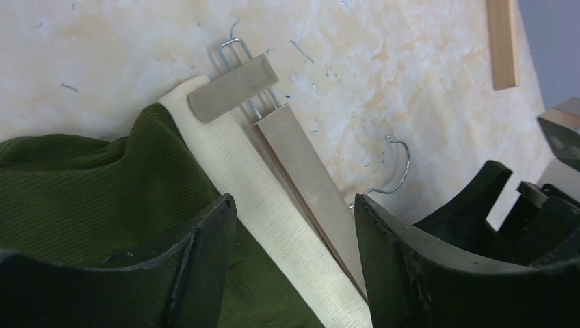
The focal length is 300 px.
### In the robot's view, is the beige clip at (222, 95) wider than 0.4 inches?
yes

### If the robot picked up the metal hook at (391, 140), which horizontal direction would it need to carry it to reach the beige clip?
left

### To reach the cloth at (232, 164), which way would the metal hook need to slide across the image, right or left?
left

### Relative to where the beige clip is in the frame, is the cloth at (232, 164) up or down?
down

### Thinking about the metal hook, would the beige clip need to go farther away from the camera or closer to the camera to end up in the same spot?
farther

